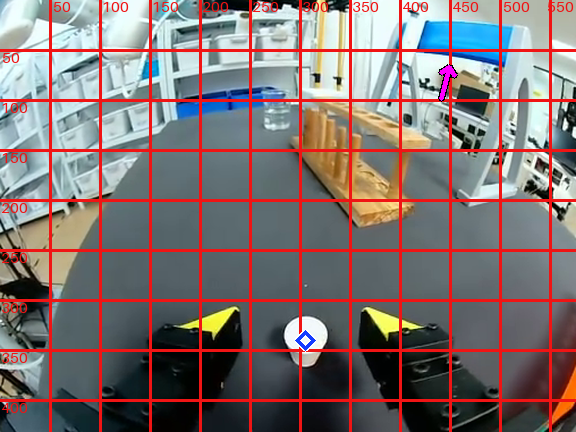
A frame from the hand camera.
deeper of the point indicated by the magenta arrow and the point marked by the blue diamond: point indicated by the magenta arrow
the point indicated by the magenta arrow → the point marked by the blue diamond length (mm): 3957
